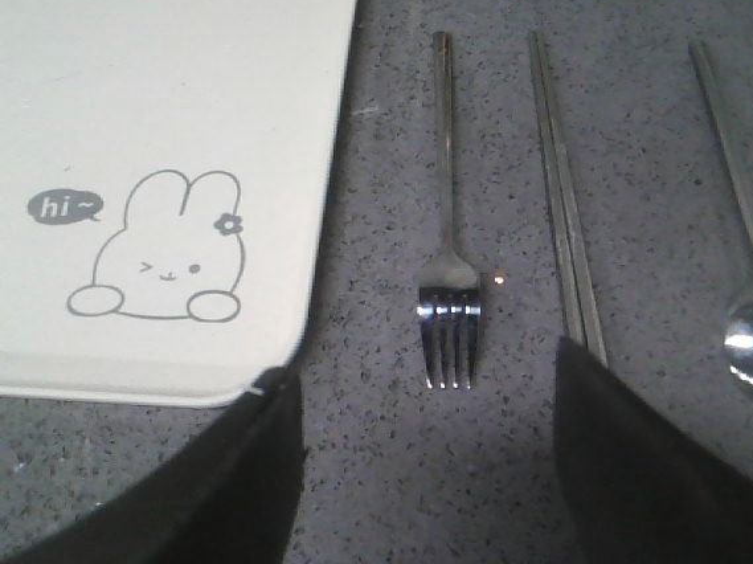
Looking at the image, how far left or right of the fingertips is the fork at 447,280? 0.007 m right
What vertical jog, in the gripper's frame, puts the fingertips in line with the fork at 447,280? 0.038 m down
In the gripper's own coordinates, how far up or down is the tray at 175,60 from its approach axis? 0.036 m up
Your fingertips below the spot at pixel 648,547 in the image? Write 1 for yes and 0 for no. 0
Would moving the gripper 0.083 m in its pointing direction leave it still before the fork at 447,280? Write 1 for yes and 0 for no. 1
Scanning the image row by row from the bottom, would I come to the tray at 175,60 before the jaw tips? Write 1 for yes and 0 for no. 0
